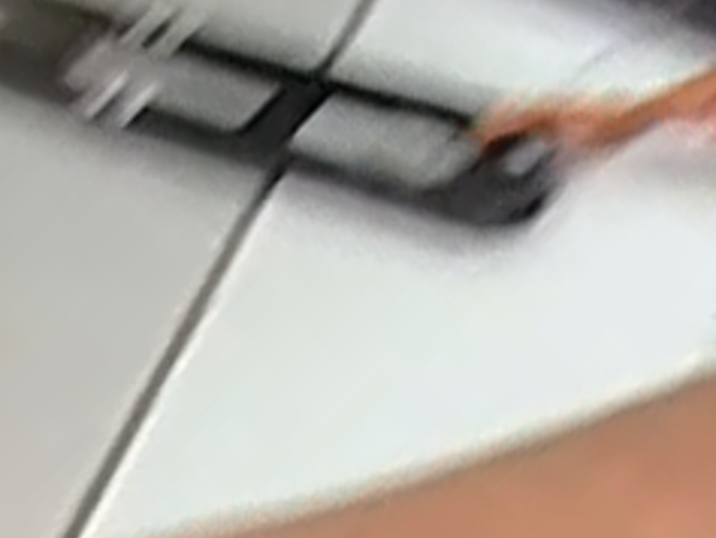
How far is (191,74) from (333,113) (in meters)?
0.022

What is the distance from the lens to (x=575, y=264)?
309mm

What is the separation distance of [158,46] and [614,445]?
0.115 meters

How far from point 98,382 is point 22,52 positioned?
0.059 meters

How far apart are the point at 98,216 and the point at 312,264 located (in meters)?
0.032

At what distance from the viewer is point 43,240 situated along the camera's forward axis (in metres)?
0.312

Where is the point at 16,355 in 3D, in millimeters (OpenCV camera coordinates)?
(-47, 12, 302)

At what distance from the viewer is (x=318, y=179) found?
1.021ft

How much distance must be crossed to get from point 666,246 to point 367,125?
0.149ft

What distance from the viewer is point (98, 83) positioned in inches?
12.64

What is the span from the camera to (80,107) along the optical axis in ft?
1.052

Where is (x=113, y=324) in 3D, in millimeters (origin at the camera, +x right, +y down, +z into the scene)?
(-34, 8, 301)

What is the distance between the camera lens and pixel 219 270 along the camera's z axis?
0.997ft

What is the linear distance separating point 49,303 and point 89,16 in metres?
0.051

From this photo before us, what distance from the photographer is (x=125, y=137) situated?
31.9 cm

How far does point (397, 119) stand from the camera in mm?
315

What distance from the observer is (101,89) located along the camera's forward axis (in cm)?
32.1

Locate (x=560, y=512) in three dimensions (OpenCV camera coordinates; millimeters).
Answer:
(21, 26, 232)
